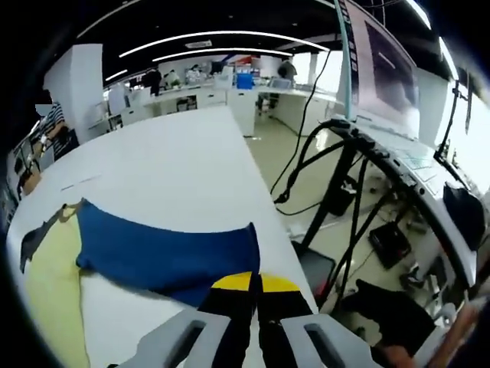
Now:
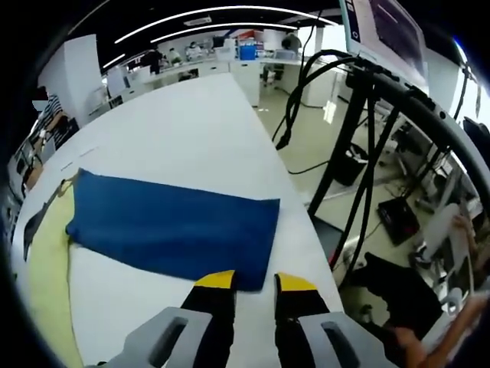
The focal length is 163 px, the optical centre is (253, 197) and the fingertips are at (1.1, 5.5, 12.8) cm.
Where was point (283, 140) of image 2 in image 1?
[282, 197]
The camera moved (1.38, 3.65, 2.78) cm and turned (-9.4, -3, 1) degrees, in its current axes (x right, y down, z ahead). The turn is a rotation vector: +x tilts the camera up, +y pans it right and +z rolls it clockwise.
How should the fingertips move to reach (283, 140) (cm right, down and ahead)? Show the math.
Same point in image 1: (282, 197)
Lens distortion: too large to triangulate
Depth ≈ 21.7 cm
Right of the camera ≈ 4.3 cm
Down from the camera ≈ -8.0 cm
From the fingertips = (right, down, depth) - fingertips = (4.3, -8.0, 21.7) - (1.1, 5.5, 12.8) = (3.2, -13.5, 8.9) cm
Between the fingers? no
